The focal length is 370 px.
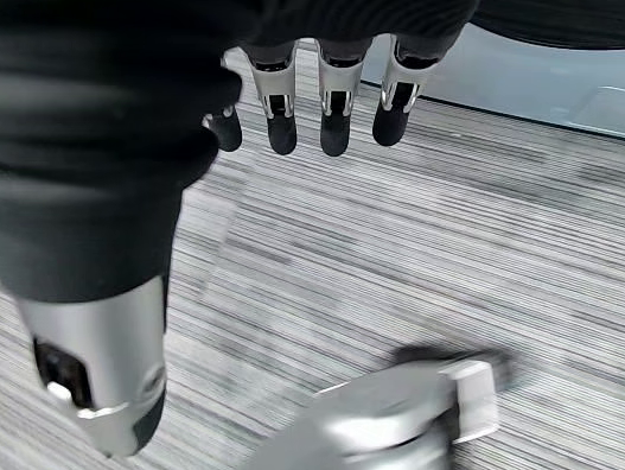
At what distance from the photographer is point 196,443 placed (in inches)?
23.02

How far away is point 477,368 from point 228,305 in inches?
15.43

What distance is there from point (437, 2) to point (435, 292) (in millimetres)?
532

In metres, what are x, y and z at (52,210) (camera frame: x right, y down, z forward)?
(-0.040, -0.004, 0.057)

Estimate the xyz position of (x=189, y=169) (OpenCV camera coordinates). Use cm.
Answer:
(-2.5, -1.3, 7.5)

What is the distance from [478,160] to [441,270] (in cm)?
18.7

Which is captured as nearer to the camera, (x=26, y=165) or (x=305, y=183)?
(x=26, y=165)

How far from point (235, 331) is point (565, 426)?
485 mm

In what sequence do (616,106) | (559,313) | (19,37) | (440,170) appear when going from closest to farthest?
(19,37) → (616,106) → (559,313) → (440,170)

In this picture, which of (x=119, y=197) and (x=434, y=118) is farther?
(x=434, y=118)

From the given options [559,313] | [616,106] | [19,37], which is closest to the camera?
[19,37]

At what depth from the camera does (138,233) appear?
7.0cm

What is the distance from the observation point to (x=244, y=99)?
0.710 m

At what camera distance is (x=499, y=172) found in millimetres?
596

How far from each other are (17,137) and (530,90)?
0.597 meters

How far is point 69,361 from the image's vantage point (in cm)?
6.5

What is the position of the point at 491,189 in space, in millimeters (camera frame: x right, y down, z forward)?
(279, -71, 592)

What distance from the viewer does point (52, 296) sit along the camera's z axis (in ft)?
0.202

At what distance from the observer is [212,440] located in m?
0.581

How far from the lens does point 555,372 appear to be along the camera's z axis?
1.712 ft

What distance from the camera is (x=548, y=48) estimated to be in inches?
16.60

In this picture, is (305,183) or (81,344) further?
(305,183)

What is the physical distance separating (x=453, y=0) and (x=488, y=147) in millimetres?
587
